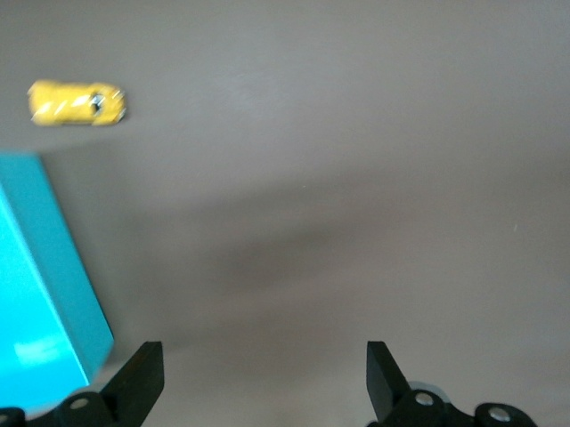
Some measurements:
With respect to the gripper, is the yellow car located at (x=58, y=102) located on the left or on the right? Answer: left
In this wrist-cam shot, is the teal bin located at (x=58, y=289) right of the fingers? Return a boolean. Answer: false
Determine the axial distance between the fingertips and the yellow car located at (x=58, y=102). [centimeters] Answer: 28 cm
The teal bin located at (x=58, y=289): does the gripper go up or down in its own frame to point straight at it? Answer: down
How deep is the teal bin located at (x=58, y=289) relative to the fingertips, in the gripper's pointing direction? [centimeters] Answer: 26 cm
